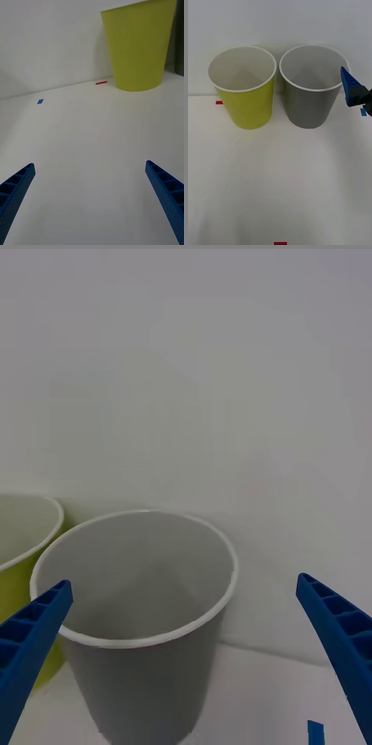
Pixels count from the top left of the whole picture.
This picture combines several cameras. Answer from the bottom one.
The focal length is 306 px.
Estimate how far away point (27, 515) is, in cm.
45.3
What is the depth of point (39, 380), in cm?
37.6
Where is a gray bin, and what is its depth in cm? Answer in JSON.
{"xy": [143, 652], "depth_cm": 23.7}
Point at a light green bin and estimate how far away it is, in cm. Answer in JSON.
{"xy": [19, 559], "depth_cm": 31.7}
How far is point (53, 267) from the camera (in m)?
0.321
